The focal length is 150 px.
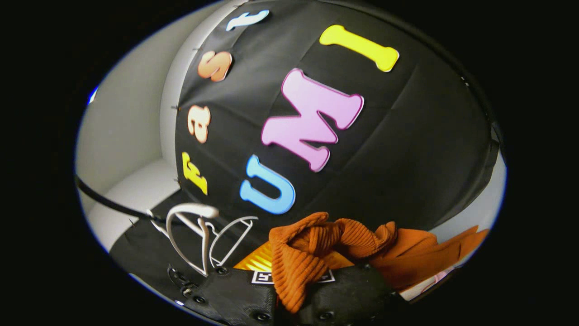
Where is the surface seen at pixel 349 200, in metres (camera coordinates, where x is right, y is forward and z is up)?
(0.235, 0.531, -0.153)

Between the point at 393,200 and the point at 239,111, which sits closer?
the point at 393,200

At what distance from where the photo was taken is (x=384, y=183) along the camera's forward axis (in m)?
0.450

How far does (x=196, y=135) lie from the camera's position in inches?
28.19

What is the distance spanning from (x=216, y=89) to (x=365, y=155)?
0.726 m

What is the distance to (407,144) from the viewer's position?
0.363 metres

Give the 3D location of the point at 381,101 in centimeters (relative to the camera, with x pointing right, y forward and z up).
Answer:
(28.6, 34.5, 23.3)

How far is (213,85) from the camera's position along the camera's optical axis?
21.10 inches

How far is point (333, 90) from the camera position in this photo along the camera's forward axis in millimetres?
390

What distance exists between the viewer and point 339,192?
0.533 meters

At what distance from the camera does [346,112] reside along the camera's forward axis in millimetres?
408

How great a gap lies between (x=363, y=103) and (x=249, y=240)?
1.040 metres

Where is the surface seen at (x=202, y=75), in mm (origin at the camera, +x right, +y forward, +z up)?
(-481, 525, 566)

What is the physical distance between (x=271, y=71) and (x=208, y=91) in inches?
15.05

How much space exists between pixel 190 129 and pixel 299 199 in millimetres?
799

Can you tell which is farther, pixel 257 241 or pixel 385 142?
pixel 257 241

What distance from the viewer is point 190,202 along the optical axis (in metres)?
1.012

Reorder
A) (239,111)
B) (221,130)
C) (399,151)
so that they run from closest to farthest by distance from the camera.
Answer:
(399,151) < (239,111) < (221,130)

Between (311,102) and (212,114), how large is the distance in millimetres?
502

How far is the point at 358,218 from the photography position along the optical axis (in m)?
0.552

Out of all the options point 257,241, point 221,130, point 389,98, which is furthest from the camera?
point 257,241

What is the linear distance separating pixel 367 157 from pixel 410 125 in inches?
8.18
